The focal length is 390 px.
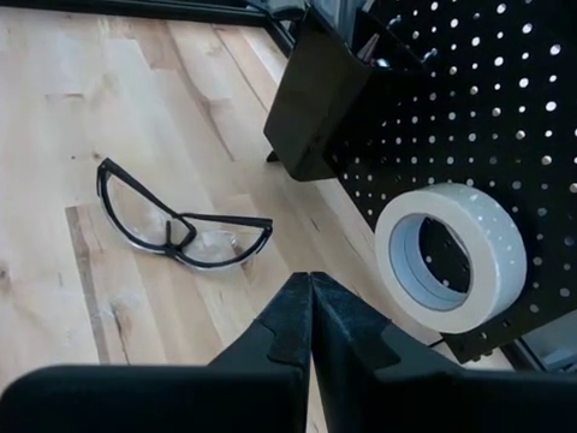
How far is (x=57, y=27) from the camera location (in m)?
0.481

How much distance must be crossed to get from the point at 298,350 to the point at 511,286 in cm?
26.5

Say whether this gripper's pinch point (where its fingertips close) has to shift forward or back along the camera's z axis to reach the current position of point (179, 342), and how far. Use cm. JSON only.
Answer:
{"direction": "forward", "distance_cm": 18.6}

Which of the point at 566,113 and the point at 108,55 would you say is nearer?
the point at 566,113

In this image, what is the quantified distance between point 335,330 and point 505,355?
1.314ft

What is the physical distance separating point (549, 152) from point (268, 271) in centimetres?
23.7

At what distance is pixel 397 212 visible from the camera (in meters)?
0.327

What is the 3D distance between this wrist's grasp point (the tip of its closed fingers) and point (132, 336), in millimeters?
227

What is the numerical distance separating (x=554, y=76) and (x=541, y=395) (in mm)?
288

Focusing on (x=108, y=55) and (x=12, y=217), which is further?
(x=108, y=55)

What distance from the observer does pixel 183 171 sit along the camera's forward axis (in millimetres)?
403

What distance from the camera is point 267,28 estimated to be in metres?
0.658

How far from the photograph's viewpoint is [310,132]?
0.345 m

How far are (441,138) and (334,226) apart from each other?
153 millimetres

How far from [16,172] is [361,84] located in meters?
0.306

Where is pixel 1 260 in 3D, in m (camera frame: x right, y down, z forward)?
(-0.219, 0.033, 0.285)

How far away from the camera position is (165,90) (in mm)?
473

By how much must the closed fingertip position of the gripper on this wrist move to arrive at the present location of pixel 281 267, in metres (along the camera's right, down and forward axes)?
(-0.013, 0.030, 0.263)

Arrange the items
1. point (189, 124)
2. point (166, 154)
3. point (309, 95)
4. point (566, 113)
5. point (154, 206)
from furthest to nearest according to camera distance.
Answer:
point (189, 124) > point (166, 154) > point (154, 206) > point (309, 95) > point (566, 113)

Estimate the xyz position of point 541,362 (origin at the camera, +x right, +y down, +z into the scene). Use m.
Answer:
(0.246, 0.142, 0.384)

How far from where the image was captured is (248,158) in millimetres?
449

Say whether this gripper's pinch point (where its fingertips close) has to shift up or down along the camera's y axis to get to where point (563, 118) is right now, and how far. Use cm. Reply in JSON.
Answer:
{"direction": "up", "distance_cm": 8.2}

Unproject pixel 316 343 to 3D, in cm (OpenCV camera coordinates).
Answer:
(0.6, 2.9, 8.8)

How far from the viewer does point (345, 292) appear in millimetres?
89

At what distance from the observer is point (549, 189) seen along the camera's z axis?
267mm

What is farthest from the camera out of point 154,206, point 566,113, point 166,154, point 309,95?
point 166,154

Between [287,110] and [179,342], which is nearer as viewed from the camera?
[179,342]
